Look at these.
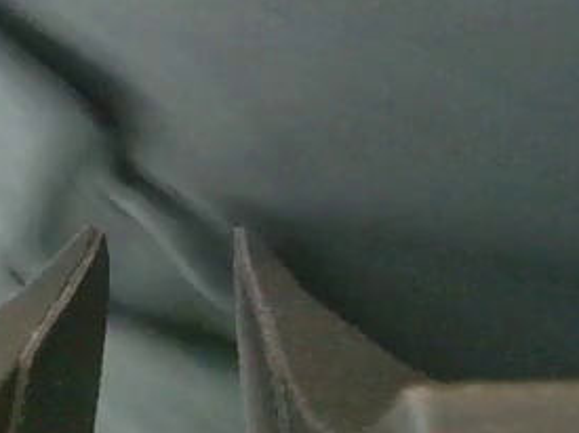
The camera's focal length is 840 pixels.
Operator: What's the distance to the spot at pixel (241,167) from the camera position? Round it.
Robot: roughly 15 cm
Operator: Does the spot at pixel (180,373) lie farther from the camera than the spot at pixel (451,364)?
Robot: yep
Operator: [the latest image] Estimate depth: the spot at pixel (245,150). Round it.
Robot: roughly 15 cm
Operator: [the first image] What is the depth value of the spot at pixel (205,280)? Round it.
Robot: roughly 16 cm
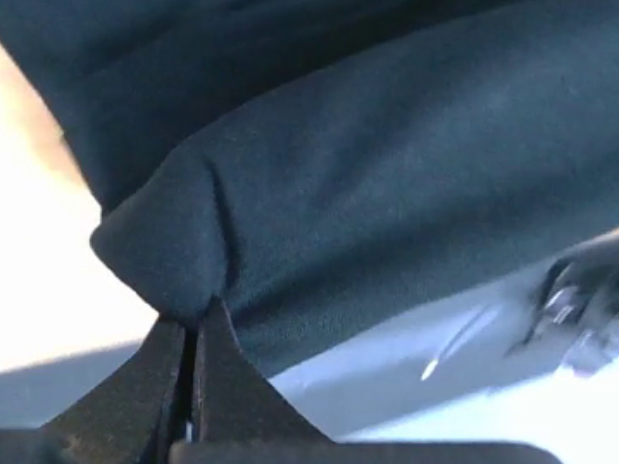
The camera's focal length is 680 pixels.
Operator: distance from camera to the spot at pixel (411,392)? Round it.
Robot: roughly 47 cm
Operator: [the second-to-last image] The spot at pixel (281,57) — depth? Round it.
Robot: roughly 14 cm
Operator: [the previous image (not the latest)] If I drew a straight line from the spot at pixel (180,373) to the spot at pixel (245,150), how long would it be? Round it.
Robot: roughly 5 cm
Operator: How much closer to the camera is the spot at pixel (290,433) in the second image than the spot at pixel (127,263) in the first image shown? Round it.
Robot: 10 cm
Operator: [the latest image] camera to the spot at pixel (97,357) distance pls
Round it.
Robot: roughly 31 cm
